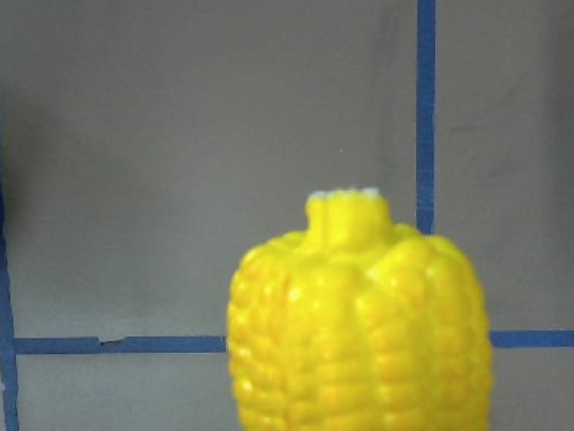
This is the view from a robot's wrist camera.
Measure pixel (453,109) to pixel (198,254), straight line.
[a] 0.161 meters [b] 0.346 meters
[a] 0.161 meters
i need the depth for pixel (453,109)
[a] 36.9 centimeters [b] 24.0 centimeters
[a] 36.9 centimeters
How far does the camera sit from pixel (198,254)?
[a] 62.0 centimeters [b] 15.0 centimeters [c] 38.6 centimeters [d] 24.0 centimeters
[c] 38.6 centimeters
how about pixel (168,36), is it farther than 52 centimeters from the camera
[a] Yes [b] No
[b] No
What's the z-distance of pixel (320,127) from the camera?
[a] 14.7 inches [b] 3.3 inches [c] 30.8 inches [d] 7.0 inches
[a] 14.7 inches
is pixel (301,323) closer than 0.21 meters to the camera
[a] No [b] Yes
[b] Yes
